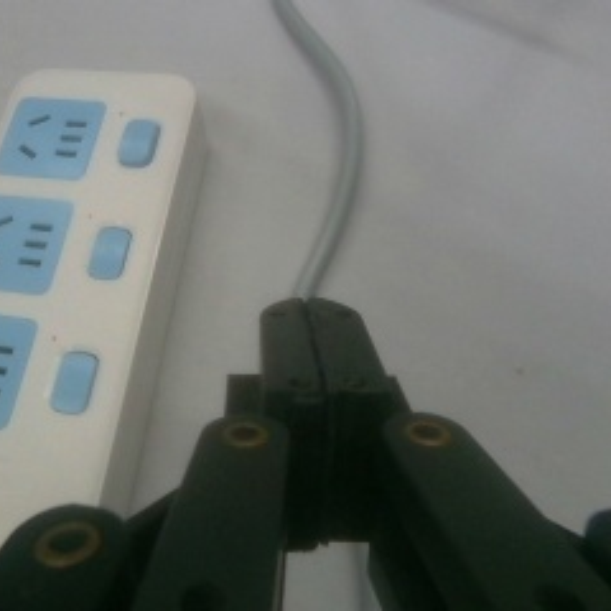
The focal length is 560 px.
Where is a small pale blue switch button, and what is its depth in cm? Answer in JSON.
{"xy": [80, 365], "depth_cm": 16.2}
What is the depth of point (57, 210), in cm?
18.2
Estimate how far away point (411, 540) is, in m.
0.06
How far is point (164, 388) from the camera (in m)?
0.19
